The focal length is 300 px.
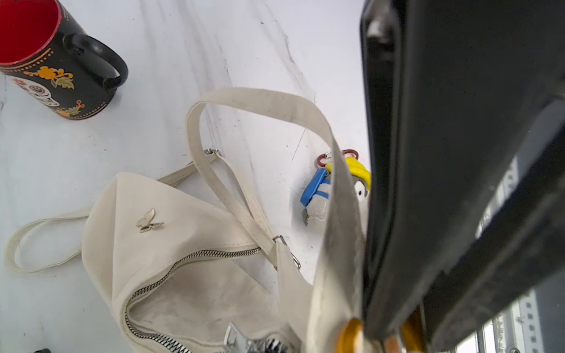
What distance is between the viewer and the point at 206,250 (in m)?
0.30

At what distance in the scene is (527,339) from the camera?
31.5 centimetres

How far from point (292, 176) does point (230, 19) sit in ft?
0.83

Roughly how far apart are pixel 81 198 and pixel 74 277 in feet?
0.30

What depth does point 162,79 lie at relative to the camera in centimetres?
43.5

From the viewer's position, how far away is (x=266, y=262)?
33.8 centimetres

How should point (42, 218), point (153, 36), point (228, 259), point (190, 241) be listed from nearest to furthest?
1. point (190, 241)
2. point (228, 259)
3. point (42, 218)
4. point (153, 36)

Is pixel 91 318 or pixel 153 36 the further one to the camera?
pixel 153 36

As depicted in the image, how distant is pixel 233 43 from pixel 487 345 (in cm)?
47.0

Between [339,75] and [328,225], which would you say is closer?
[328,225]

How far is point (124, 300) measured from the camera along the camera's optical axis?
0.25 meters

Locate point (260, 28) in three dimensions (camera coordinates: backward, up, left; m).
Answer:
(-0.456, 0.204, 0.033)

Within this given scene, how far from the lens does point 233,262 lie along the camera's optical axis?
1.057 feet

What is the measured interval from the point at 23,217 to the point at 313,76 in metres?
0.41

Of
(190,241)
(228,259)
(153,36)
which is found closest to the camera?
(190,241)

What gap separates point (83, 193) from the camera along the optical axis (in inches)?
15.10

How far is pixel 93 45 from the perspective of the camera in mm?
342

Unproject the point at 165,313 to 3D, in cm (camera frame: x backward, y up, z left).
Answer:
(-27.3, -11.9, 10.8)

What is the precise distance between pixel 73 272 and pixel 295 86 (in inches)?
13.99

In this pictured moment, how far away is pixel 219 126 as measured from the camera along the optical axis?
40.6 centimetres

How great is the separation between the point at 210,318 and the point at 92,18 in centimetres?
46.6

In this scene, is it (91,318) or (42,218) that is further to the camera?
(42,218)

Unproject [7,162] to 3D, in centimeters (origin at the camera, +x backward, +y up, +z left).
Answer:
(-40.2, 1.7, 37.0)
